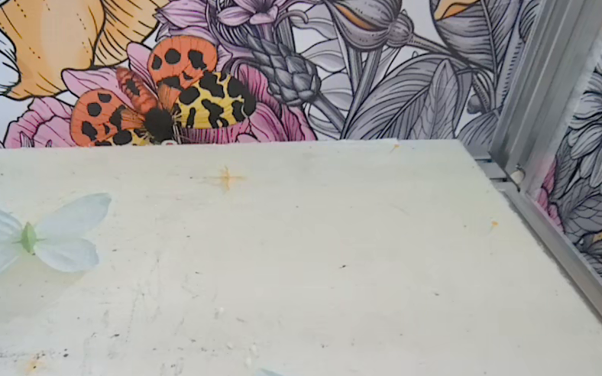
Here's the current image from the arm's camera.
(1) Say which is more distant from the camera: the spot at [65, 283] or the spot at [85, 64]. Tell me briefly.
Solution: The spot at [85, 64] sits farther back.
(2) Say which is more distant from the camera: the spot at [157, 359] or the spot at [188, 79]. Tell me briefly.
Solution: The spot at [188, 79] sits farther back.
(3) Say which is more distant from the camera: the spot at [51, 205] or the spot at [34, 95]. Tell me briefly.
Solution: The spot at [34, 95] sits farther back.
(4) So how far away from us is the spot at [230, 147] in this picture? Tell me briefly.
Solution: The camera is 42.3 cm from the spot at [230, 147].
